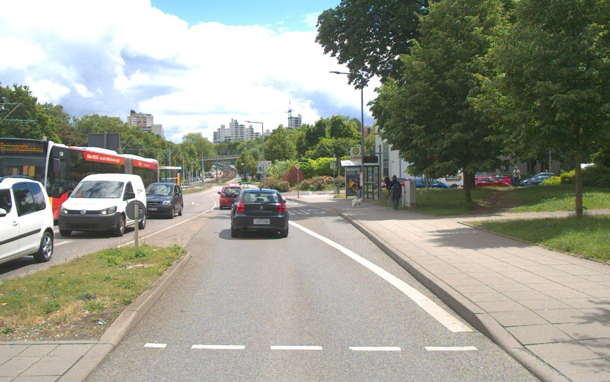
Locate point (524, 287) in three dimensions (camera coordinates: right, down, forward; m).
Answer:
(2.99, 1.25, 7.45)

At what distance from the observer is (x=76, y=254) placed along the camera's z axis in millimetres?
12169

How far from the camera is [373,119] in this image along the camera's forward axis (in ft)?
129

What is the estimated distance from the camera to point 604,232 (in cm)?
1126

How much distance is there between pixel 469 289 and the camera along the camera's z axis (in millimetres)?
7450

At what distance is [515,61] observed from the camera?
13879 millimetres

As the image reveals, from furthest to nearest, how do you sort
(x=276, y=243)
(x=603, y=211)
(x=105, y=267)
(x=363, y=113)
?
(x=363, y=113) → (x=603, y=211) → (x=276, y=243) → (x=105, y=267)

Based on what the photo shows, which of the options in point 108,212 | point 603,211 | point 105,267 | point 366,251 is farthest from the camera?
point 603,211

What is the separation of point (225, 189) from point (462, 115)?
16133 mm

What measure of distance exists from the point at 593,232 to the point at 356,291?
21.7ft

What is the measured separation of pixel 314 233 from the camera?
18.0 metres

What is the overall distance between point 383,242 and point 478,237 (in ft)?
8.25

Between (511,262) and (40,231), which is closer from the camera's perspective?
(511,262)

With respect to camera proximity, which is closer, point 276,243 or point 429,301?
point 429,301

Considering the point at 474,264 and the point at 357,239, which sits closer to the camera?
the point at 474,264

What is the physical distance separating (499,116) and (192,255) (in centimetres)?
1013

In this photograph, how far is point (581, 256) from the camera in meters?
10.0

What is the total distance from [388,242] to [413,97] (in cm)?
1151

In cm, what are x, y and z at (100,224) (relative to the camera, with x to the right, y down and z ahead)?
(-577, 90, 1543)

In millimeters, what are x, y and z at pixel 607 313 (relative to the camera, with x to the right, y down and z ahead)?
(3298, 1275, 5952)

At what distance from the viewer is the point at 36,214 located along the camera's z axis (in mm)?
10392

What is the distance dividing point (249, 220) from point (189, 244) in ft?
5.95

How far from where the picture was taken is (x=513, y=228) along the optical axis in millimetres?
15031
